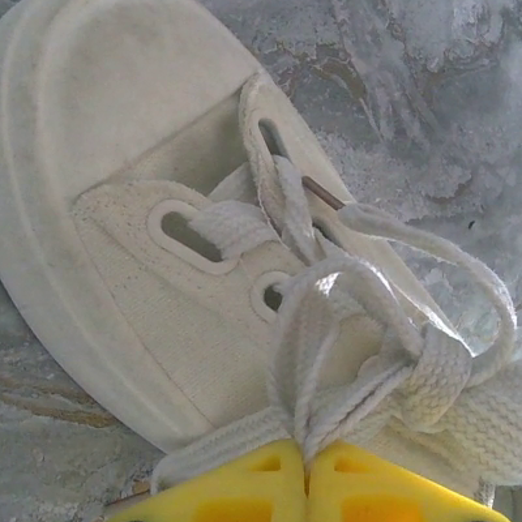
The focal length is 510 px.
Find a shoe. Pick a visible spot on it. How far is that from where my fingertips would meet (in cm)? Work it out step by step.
Where the fingertips would meet: pixel (305, 471), depth ~ 9.3 cm
Shoe: pixel (178, 239), depth ~ 12.3 cm
Forward = object depth - fingertip depth = 12.3 - 9.3 = 3.0 cm
Right of the fingertips ~ -3.0 cm
Down from the fingertips ~ -4.4 cm
Total distance = sqrt(forward**2 + right**2 + down**2) = sqrt(3.0**2 + (-3.0)**2 + (-4.4)**2) = 6.1 cm
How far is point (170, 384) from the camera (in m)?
0.126
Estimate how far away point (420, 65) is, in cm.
26.4
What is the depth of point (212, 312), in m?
0.122
